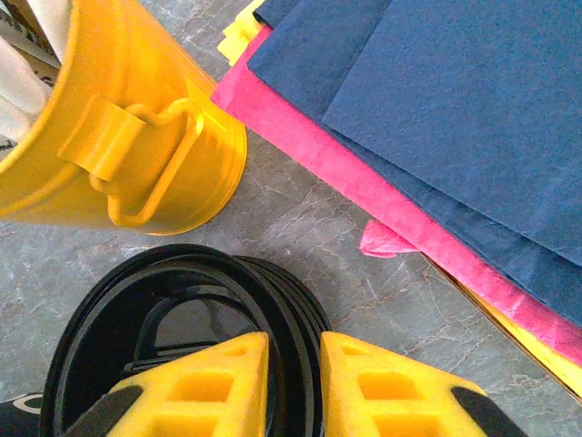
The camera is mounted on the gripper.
When point (23,332) and point (31,207) are compared by distance to the camera, the closer is point (31,207).
The handle seen at (136,137) has a depth from the camera of 0.09 metres.
The picture puts point (285,77) at a depth of 0.11 metres.
By my estimate, point (127,24) is 0.09 metres from the camera.
Comparing how far point (75,121) and point (404,35) are from the camera, the nearer is point (75,121).
The range from the camera to point (426,122) is 0.11 metres.
Point (23,332) lies at a distance from point (75,121) of about 0.19 metres.
